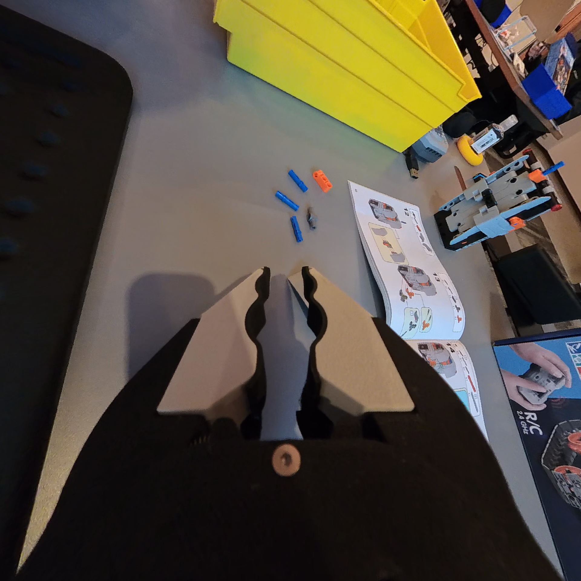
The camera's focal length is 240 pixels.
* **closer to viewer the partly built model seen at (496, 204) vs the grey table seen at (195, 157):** grey table
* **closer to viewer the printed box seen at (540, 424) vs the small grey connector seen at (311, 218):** small grey connector
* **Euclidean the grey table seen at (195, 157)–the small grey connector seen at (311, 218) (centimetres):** 11
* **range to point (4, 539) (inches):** 3
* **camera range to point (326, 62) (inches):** 10
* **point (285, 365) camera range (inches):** 7
